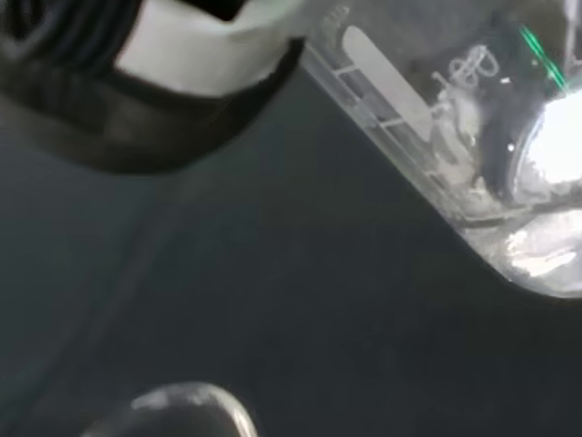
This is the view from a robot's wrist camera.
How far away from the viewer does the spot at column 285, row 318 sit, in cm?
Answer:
40.7 cm
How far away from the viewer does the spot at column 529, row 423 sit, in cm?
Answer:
30.9 cm
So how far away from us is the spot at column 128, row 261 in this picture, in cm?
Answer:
49.9 cm
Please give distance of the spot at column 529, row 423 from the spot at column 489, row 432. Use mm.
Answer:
14 mm
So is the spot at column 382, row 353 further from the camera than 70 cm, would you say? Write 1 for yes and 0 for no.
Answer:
0
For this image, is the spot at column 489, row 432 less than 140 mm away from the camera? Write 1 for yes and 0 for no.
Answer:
0
